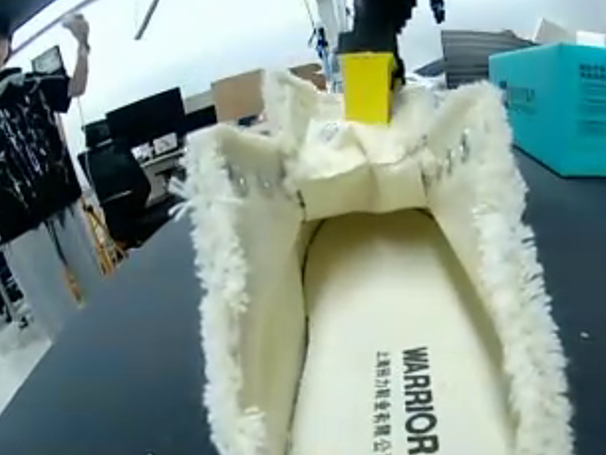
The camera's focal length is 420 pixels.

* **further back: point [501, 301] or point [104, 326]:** Point [104, 326]
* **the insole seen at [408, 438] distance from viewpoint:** 9.0 cm
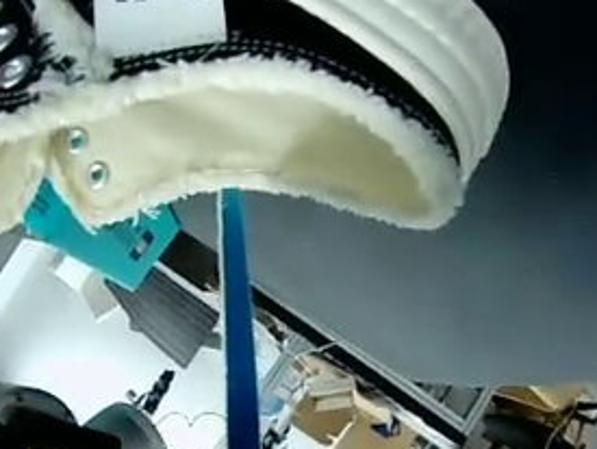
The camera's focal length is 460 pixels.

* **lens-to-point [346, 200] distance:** 15.5 cm
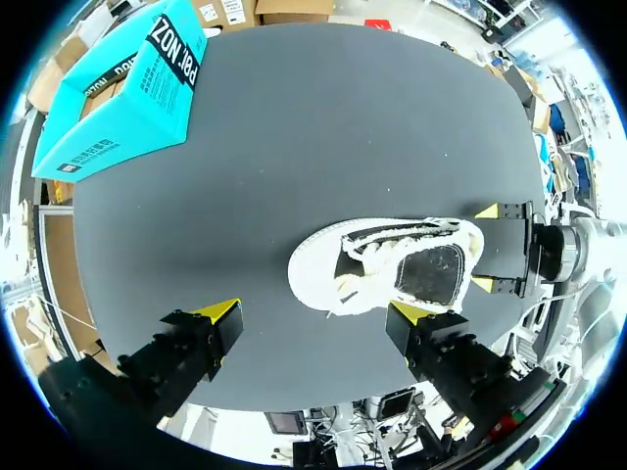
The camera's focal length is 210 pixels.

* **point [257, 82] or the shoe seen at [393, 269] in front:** The shoe seen at [393, 269]
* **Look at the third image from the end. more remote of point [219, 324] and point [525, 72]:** Point [525, 72]
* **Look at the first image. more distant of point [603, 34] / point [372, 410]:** Point [603, 34]
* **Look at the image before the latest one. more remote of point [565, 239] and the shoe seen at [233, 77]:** Point [565, 239]
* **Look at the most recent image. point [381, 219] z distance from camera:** 24.2 cm
